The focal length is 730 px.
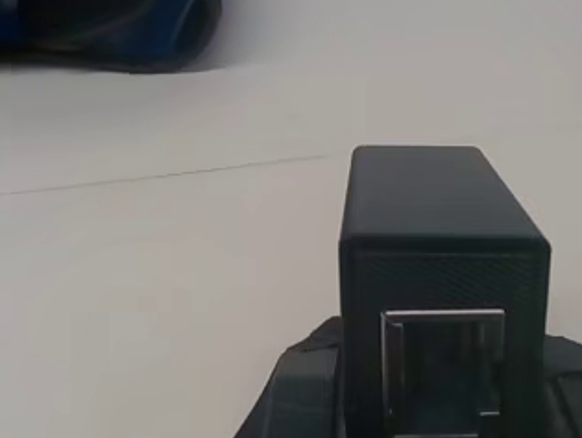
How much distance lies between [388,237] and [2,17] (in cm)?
22.2

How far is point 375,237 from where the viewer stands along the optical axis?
0.069 m

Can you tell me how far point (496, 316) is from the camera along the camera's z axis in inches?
2.65

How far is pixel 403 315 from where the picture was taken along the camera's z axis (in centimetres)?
6.8

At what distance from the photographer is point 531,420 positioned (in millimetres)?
68

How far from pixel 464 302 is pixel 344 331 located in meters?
0.012

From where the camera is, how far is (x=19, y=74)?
0.246 meters

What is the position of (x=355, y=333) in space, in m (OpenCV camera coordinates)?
(0.006, 0.011, 0.069)

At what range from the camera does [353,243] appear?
7.0 centimetres

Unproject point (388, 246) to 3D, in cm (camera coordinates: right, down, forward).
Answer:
(0.9, 0.3, 6.9)

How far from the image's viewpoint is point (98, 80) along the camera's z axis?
0.241 metres

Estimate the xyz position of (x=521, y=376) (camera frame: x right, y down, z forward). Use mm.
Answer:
(22, 15, 68)

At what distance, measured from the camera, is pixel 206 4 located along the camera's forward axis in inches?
9.59

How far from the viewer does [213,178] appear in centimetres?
19.4
